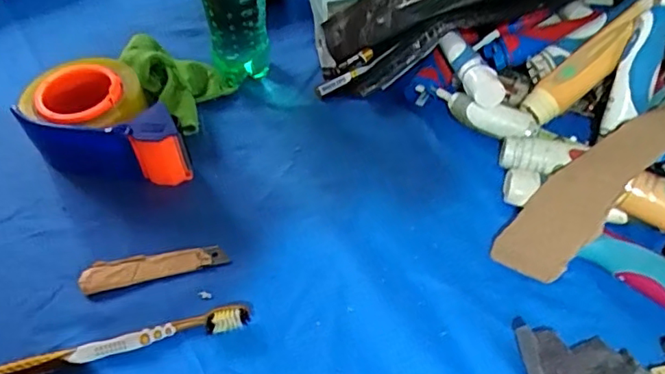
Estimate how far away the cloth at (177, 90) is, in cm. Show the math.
Edges: (120, 54), (199, 129)
Physical size across the view ≈ 10.7 cm
Apparent size = √((199 − 120)² + (129 − 54)²) = 109 px
Focal length ≈ 550 px
Distance = focal length × physical size / apparent size = 550 × 10.7 / 109 = 54.0 cm
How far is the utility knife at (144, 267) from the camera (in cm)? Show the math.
Edges: (77, 283), (223, 250)
Physical size across the view ≈ 11.8 cm
Apparent size = √((223 − 77)² + (283 − 250)²) = 150 px
Distance = focal length × physical size / apparent size = 550 × 11.8 / 150 = 43.3 cm
